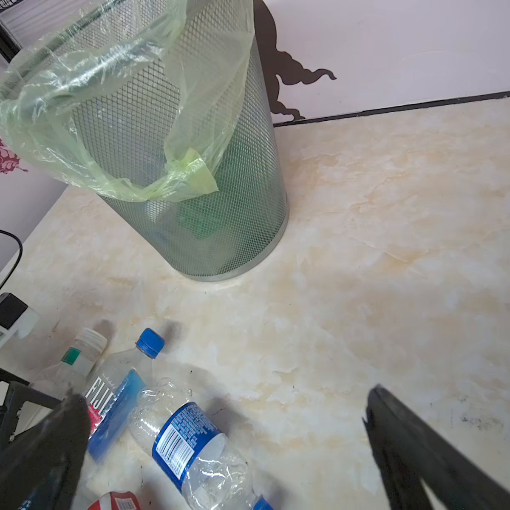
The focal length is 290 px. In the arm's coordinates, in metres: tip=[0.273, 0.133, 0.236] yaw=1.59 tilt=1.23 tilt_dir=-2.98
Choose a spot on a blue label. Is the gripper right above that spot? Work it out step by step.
Blue label: pixel (188, 431)
Going straight down, the gripper lands at: (317, 474)
Error right in the picture ≈ -0.100 m
Error up in the picture ≈ 0.029 m
Picture right, in the arm's axes = (cos(yaw), sin(yaw)) = (cos(1.59), sin(1.59)) = (-0.019, 1.000)
Picture up, in the arm's axes = (-sin(yaw), cos(yaw)) = (-1.000, -0.019)
Move = error right × picture right + error up × picture up = -0.100 × (-0.019, 1.000) + 0.029 × (-1.000, -0.019) = (-0.027, -0.101) m
Target = tip + move = (0.273, 0.133) + (-0.027, -0.101) = (0.246, 0.032) m
Length of the move = √((-0.027)² + (-0.101)²) = 0.105 m
Lined up (within 0.02 m)? 0.105 ≥ 0.02, so no
